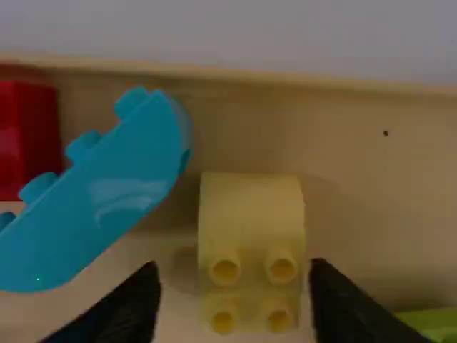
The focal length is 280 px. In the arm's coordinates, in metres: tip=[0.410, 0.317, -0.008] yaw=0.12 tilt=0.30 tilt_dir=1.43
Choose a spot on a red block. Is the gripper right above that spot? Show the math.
Red block: at (28, 136)
Where the gripper would land: (236, 275)
Gap right in the image ≈ -0.058 m
Gap up in the image ≈ 0.047 m
Image right, in the arm's axes = (cos(yaw), sin(yaw)) = (cos(0.12), sin(0.12)) = (0.993, 0.120)
Image up, in the arm's axes = (-sin(yaw), cos(yaw)) = (-0.120, 0.993)
Move = gap right × image right + gap up × image up = -0.058 × (0.993, 0.120) + 0.047 × (-0.120, 0.993) = (-0.063, 0.040) m
New position = tip + move = (0.410, 0.317) + (-0.063, 0.040) = (0.347, 0.357) m
Length of the move = √((-0.063)² + 0.040²) = 0.075 m
Lined up (within 0.02 m)? 0.075 ≥ 0.02, so no
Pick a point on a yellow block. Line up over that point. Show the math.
Yellow block: at (251, 215)
Where the gripper would land: (236, 275)
Gap right in the image ≈ 0.004 m
Gap up in the image ≈ 0.025 m
Image right, in the arm's axes = (cos(yaw), sin(yaw)) = (cos(0.12), sin(0.12)) = (0.993, 0.120)
Image up, in the arm's axes = (-sin(yaw), cos(yaw)) = (-0.120, 0.993)
Move = gap right × image right + gap up × image up = 0.004 × (0.993, 0.120) + 0.025 × (-0.120, 0.993) = (0.001, 0.025) m
New position = tip + move = (0.410, 0.317) + (0.001, 0.025) = (0.411, 0.342) m
Length of the move = √(0.001² + 0.025²) = 0.025 m
Already lined up (within 0.02 m)? 0.025 ≥ 0.02, so no
